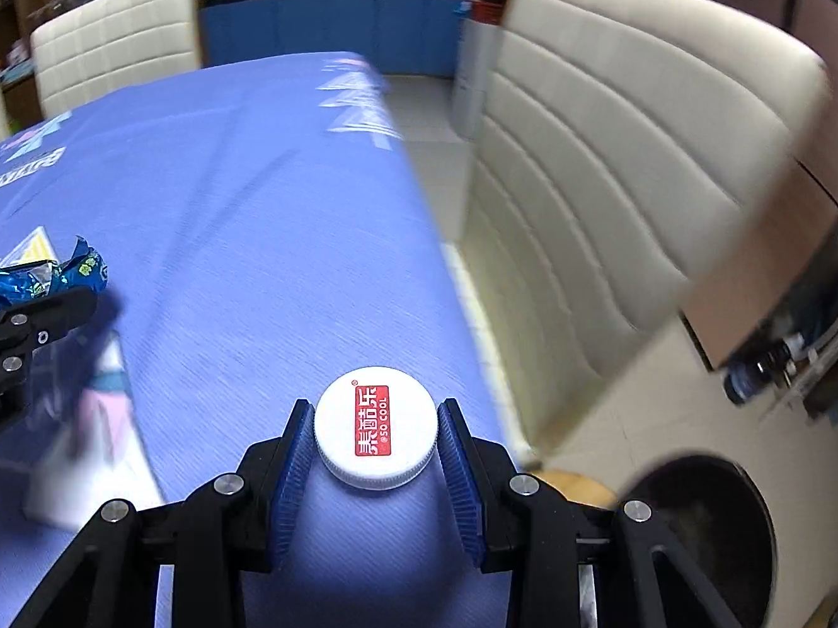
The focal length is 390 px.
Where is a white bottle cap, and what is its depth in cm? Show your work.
Position in the image: (377, 423)
Edge pixels: (314, 428), (436, 428)
Apparent span = 436 - 314 = 122 px
Real span ≈ 3.7 cm
Distance from the camera = focal length × real span / apparent span = 390 × 3.7 / 122 = 11.8 cm
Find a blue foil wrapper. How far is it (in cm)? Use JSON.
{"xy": [90, 269], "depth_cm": 14.3}
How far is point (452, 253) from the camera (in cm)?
64.8
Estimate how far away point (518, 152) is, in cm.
40.5
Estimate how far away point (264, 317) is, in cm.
17.5
